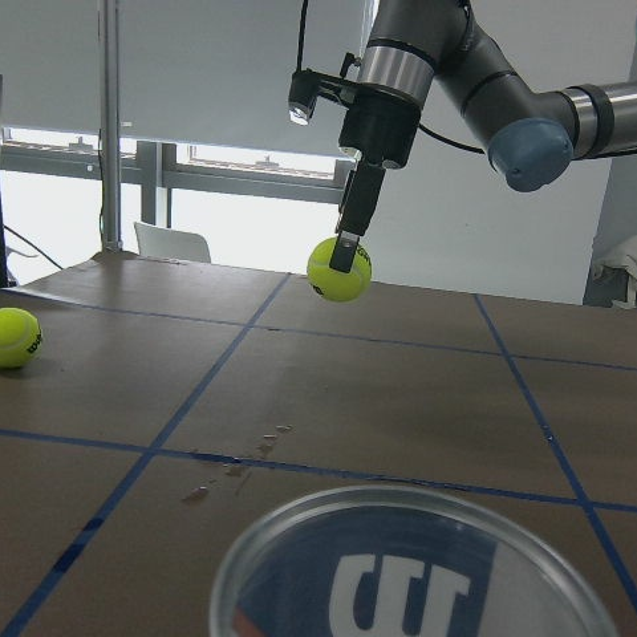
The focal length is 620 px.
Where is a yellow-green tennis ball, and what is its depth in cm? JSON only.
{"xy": [9, 331], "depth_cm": 68.8}
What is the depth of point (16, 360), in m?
0.693
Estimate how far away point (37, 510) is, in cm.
46.7
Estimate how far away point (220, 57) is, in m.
2.379
